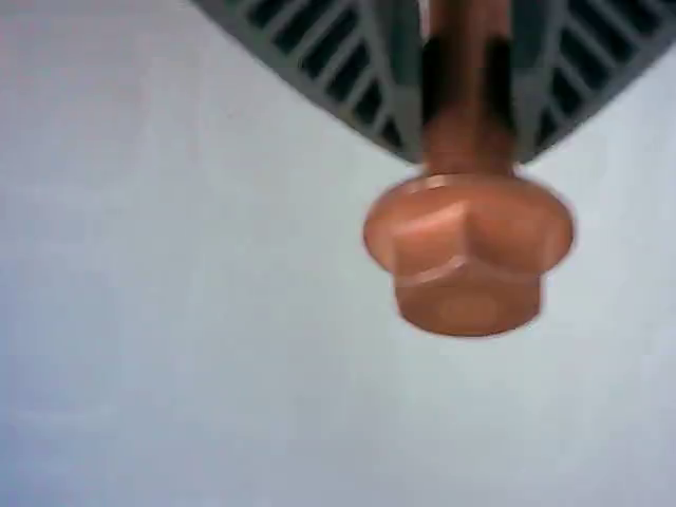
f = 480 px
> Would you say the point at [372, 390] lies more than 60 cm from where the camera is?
Nope
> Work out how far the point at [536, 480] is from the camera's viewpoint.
Approx. 29.2 cm
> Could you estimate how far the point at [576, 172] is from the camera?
Approx. 31.5 cm
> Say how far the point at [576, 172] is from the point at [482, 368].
Approx. 14.3 cm
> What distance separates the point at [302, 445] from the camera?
Approx. 28.7 cm
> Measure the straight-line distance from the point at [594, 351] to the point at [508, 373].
Approx. 5.7 cm
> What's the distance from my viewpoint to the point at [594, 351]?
Approx. 30.3 cm
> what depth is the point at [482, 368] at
Approx. 29.8 cm
